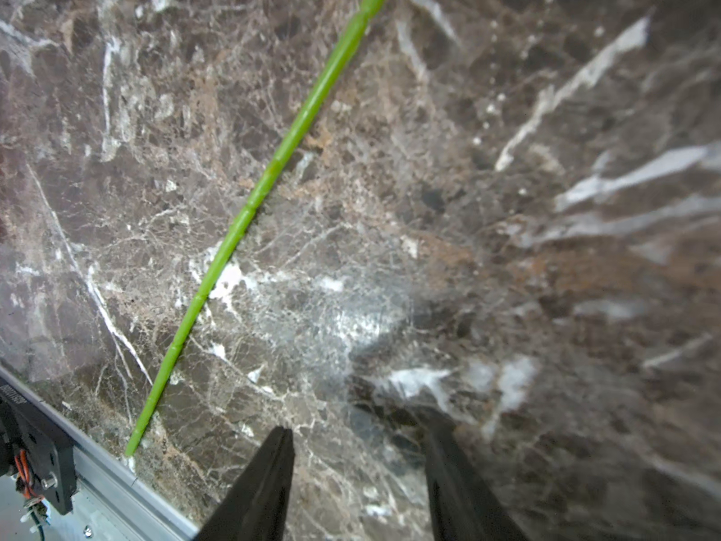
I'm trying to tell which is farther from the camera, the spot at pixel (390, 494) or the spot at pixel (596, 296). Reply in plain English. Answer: Between the spot at pixel (390, 494) and the spot at pixel (596, 296), the greater distance from the camera belongs to the spot at pixel (390, 494).
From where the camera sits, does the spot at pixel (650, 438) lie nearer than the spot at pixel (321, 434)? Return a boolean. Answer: True
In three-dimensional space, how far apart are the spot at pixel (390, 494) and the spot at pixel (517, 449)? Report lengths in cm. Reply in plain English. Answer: The direct distance between the spot at pixel (390, 494) and the spot at pixel (517, 449) works out to 5.1 centimeters.
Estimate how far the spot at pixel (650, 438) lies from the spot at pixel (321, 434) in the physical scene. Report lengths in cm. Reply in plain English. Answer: Going straight from the spot at pixel (321, 434) to the spot at pixel (650, 438) covers 10.3 centimeters.
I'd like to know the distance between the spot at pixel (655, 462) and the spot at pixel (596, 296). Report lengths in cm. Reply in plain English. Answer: The spot at pixel (655, 462) and the spot at pixel (596, 296) sit about 4.2 centimeters from each other.
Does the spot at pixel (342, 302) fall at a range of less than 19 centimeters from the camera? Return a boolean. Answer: True
